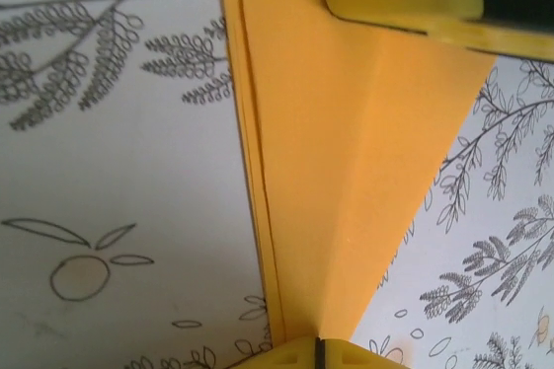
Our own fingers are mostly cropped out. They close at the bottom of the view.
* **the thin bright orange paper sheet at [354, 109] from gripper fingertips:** 6.1 centimetres.
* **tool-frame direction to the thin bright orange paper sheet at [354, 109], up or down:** Up.
